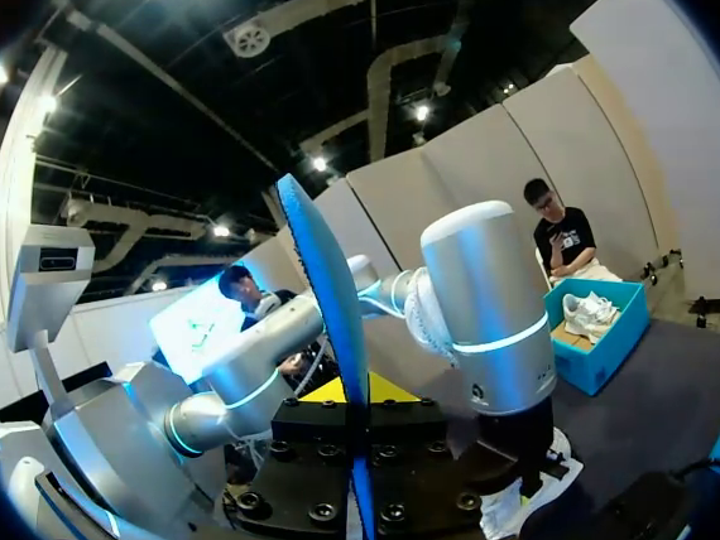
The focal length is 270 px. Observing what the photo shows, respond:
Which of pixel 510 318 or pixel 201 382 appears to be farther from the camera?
pixel 201 382

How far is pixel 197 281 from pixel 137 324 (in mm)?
2783

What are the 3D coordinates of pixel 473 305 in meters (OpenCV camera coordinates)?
(0.089, 0.028, 0.194)

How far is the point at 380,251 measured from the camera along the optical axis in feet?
5.739

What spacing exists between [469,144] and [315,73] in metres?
3.244

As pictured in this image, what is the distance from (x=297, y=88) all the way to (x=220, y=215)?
344.2 cm

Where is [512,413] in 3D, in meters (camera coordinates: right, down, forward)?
(0.136, 0.127, 0.183)

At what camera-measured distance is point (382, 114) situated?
4830 mm

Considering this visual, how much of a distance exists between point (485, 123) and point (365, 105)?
3771mm

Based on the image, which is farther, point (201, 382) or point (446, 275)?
point (201, 382)

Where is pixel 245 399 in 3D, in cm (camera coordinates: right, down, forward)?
(-18.5, 20.8, 36.4)

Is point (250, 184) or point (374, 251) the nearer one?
point (374, 251)

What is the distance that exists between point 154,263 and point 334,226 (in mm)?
4804

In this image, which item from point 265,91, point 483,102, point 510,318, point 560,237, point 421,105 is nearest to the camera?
point 510,318

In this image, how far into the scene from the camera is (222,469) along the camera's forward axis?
448 mm

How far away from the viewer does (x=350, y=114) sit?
15.555 ft

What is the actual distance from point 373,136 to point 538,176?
439.7 cm

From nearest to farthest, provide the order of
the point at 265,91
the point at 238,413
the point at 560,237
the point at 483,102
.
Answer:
the point at 238,413, the point at 560,237, the point at 265,91, the point at 483,102

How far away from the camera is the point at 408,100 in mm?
4883

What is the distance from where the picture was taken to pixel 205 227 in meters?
5.272

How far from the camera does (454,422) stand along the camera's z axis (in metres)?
0.683

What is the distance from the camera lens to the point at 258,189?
5.652 m

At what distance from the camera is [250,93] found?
326.4 centimetres
